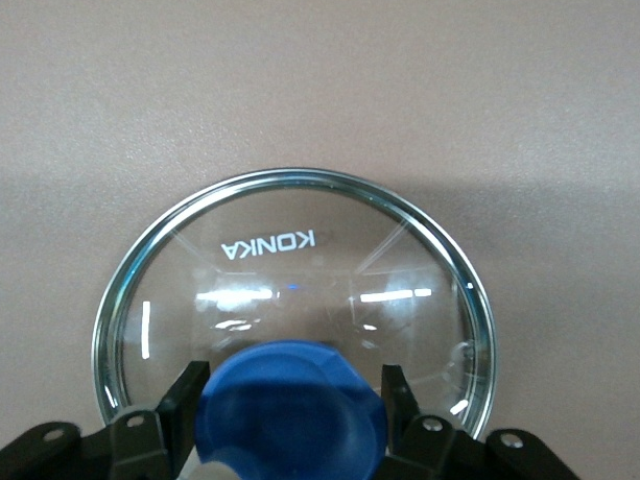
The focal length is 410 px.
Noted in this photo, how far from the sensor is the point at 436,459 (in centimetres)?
9.4

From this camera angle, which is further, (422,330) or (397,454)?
(422,330)

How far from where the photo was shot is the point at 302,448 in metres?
0.124

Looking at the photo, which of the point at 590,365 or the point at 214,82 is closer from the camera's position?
the point at 214,82

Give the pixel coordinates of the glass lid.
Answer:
(298, 260)

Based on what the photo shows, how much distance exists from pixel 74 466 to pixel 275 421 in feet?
0.175

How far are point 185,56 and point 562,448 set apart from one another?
24.8 cm

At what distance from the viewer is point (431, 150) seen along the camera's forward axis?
17.3 cm

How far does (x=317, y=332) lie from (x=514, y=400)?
99mm

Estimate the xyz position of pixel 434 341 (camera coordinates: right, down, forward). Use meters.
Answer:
(0.052, 0.046, 0.183)

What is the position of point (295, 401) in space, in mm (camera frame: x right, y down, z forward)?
(-7, 50, 124)

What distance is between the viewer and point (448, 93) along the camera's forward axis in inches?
6.69

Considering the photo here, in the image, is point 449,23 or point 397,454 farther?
point 449,23

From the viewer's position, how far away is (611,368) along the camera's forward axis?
0.619ft

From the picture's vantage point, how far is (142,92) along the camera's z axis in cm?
16.6

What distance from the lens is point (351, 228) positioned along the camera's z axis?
0.175 metres

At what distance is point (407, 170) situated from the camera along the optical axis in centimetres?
17.3
